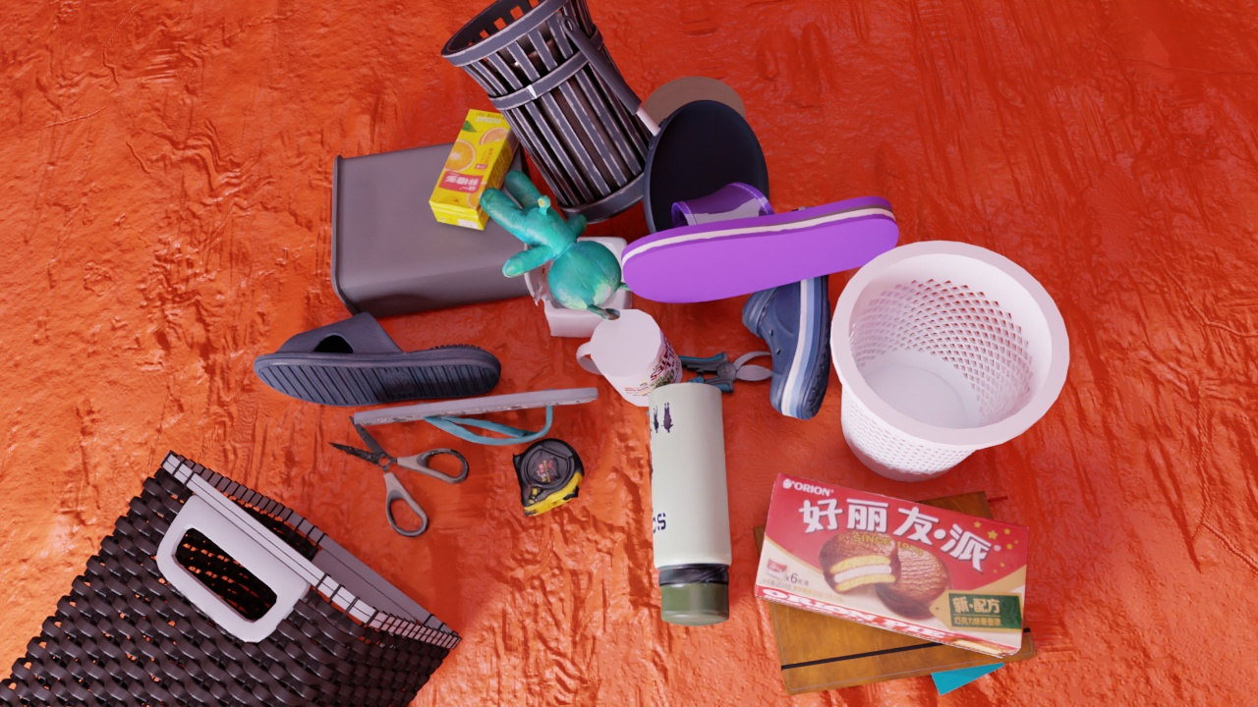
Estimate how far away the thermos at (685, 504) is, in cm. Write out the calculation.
Opposite edges: (687, 383), (694, 625)
Actual size parallel to the image plane ≈ 24.0 cm
Size in the image = √((694 - 687)² + (625 - 383)²) = 242 px
Focal length ≈ 900 px
Depth = focal length × actual size / size in the image = 900 × 24.0 / 242 = 89.3 cm
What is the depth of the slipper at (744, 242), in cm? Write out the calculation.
Opposite edges: (621, 274), (897, 228)
Actual size parallel to the image plane ≈ 27.9 cm
Size in the image = √((897 - 621)² + (274 - 228)²) = 280 px
Depth = focal length × actual size / size in the image = 900 × 27.9 / 280 = 89.7 cm
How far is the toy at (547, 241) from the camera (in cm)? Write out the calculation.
Opposite edges: (487, 188), (627, 289)
Actual size parallel to the image plane ≈ 17.6 cm
Size in the image = √((627 - 487)² + (289 - 188)²) = 173 px
Depth = focal length × actual size / size in the image = 900 × 17.6 / 173 = 91.6 cm
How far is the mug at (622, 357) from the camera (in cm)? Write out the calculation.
Opposite edges: (601, 320), (675, 382)
Actual size parallel to the image plane ≈ 10.2 cm
Size in the image = √((675 - 601)² + (382 - 320)²) = 97 px
Depth = focal length × actual size / size in the image = 900 × 10.2 / 97 = 94.6 cm
